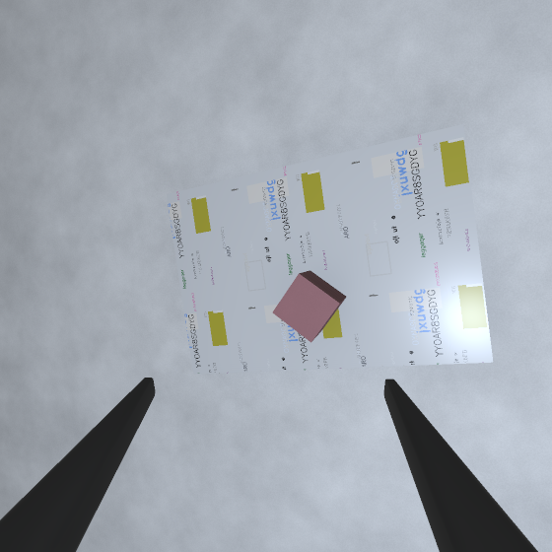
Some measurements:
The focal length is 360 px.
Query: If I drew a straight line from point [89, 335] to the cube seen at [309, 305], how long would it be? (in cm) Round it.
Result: 24 cm.
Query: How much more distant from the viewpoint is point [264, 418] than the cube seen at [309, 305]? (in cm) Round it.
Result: 8 cm.
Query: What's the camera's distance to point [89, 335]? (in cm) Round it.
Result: 33 cm.
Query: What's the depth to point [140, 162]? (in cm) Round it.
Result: 30 cm.
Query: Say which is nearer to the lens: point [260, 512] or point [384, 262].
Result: Point [384, 262].
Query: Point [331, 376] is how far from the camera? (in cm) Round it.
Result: 26 cm.
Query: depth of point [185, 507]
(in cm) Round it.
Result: 31 cm.
